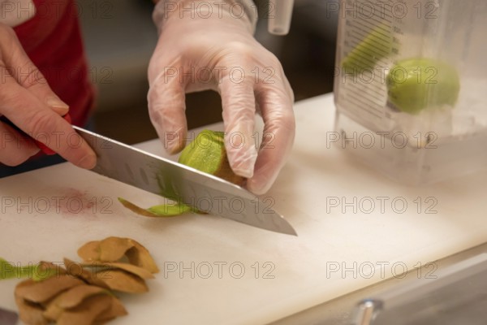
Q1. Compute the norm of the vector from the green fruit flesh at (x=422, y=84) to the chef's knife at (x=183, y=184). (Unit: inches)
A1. 7.9 in

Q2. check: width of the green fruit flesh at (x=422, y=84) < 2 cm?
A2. No

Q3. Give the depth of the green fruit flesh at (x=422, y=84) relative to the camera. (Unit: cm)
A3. 87.8 cm

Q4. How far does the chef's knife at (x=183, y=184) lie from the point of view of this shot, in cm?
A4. 84.9 cm

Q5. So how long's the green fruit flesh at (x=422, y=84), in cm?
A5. 5.7 cm

